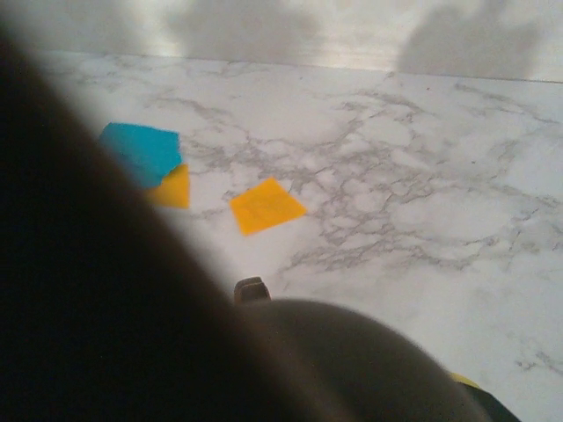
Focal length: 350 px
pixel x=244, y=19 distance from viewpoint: 37.8 cm
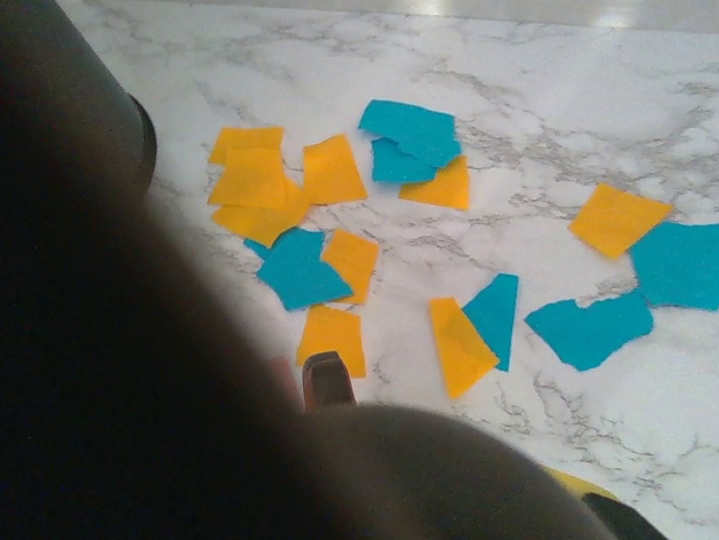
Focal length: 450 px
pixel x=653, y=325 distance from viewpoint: 28.8 cm
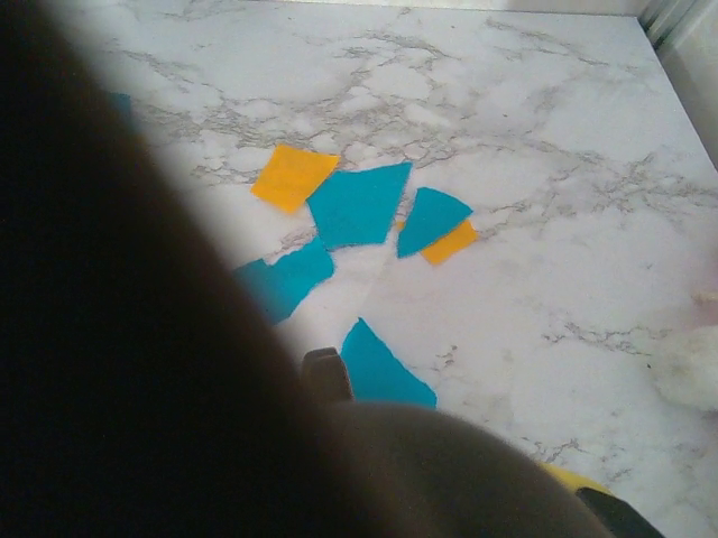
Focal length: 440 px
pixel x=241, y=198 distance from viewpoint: 32.0 cm
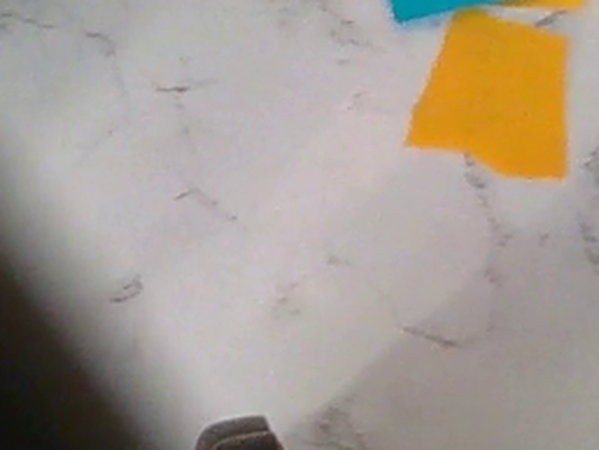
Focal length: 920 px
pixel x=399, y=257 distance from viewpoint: 26.3 cm
